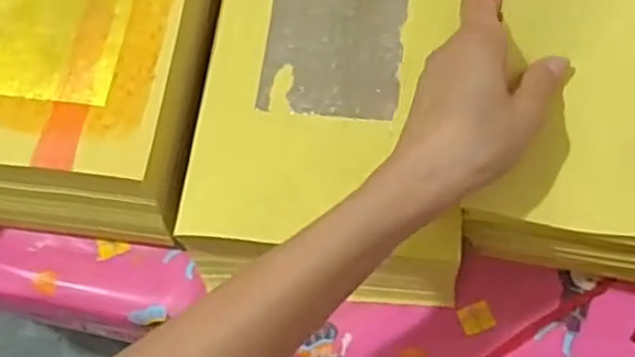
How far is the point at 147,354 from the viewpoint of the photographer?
29.0cm

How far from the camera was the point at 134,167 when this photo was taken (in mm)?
393

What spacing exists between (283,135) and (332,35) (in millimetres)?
74

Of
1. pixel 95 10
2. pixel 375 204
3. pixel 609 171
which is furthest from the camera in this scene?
pixel 95 10

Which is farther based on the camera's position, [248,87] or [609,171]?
[248,87]

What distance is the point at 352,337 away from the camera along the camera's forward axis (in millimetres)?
451

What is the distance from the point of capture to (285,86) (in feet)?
1.422

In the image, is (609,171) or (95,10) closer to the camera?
(609,171)

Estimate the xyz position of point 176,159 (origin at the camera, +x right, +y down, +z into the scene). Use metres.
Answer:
(-0.084, -0.012, 0.421)

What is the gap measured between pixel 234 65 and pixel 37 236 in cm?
18.5

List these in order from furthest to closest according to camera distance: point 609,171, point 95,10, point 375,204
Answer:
1. point 95,10
2. point 609,171
3. point 375,204

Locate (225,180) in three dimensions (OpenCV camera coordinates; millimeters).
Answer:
(-54, 1, 418)

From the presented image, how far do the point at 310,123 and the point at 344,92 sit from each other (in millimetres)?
29

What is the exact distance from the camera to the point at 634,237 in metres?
0.337

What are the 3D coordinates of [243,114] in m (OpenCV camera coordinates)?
(-0.045, -0.040, 0.428)

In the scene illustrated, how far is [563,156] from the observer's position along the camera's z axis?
1.196 ft

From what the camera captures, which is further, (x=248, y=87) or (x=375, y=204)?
(x=248, y=87)

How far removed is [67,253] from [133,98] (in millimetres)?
138

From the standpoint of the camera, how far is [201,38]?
17.46 inches

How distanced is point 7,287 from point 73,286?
0.148ft

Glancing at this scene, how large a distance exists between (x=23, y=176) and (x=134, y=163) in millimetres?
66

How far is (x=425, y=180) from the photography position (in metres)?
0.306

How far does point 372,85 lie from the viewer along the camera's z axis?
428 mm
